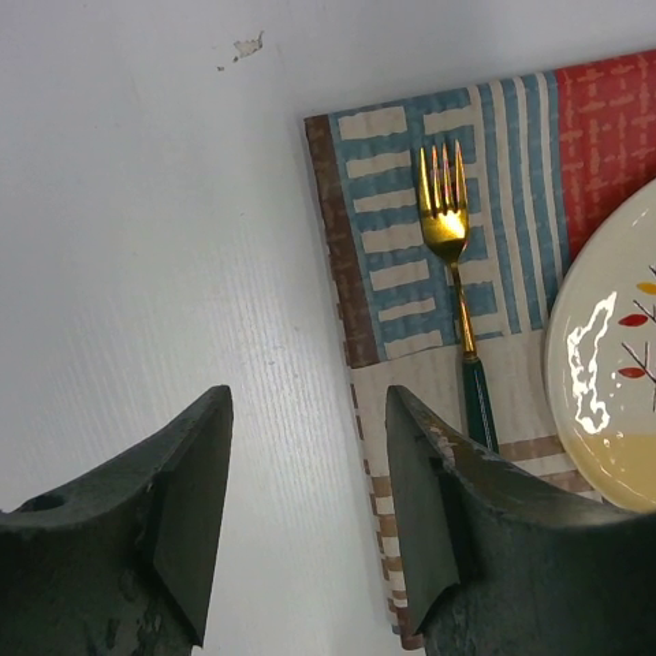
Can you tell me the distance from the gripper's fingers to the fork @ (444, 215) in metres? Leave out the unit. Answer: 0.157
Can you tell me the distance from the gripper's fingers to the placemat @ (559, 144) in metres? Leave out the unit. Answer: 0.198
